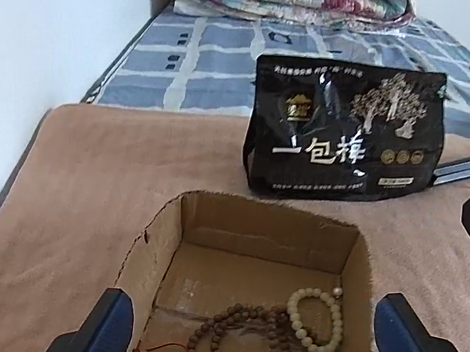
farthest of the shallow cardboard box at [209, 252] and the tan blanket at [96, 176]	The tan blanket
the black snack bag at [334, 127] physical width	6.1 inches
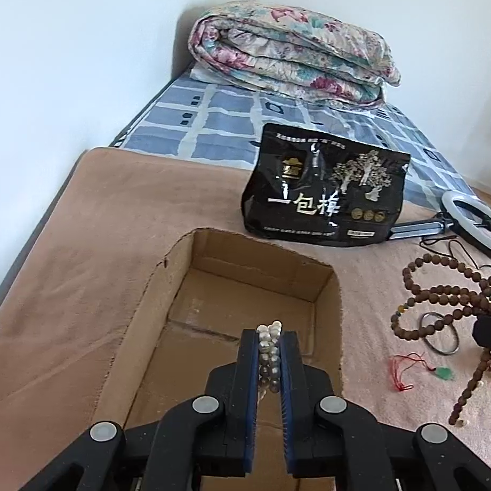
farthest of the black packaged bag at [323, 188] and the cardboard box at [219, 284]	The black packaged bag
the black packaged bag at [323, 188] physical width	6.2 inches
